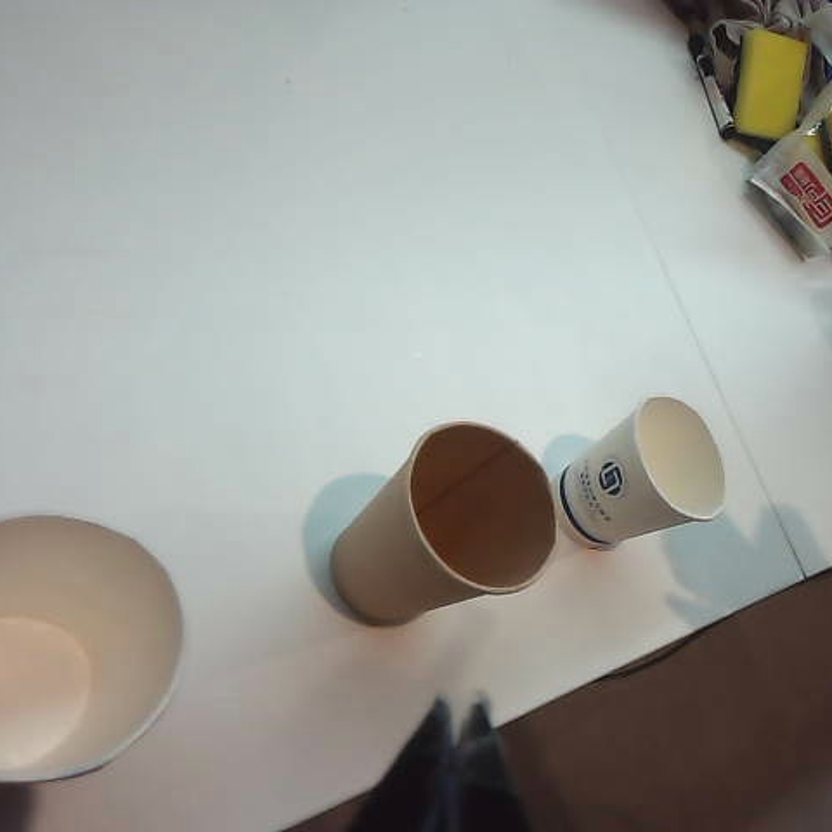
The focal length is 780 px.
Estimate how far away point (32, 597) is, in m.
0.274
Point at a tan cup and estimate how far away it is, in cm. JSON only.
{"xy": [449, 520], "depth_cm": 38.0}
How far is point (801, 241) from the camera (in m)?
0.848
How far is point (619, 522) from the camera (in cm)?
43.9
